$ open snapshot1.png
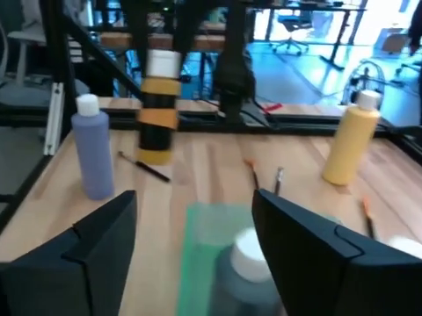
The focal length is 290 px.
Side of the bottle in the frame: left.
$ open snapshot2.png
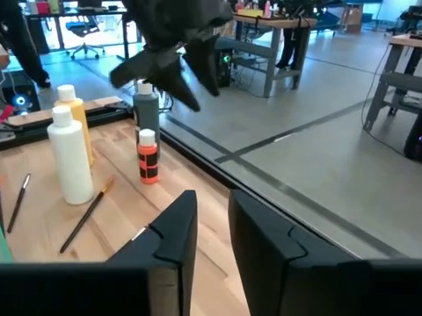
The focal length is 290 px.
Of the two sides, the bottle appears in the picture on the left.
